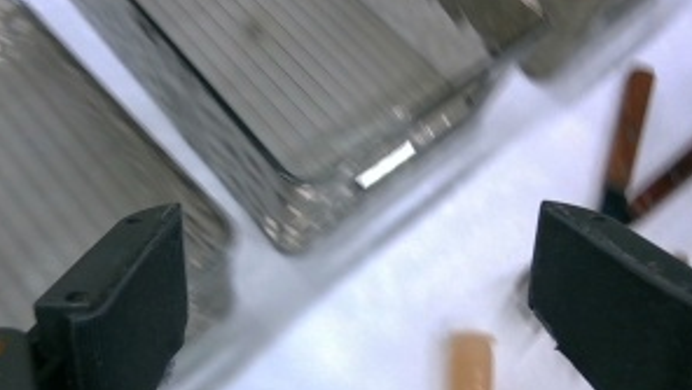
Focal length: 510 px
1. how far apart the surface at 335,267 and the surface at 665,129
Answer in centimetres.
Approximately 22.8 cm.
2. Please estimate how far the surface at 309,248 lies from the surface at 407,38. Answer in centimetres.
Best guess: 15.2 cm.
3. the depth at the surface at 38,66 in centimetres?
The depth is 26.9 cm.
4. Estimate the distance between the camera and the surface at 309,248. Answer in centimetres.
About 25.0 cm from the camera.
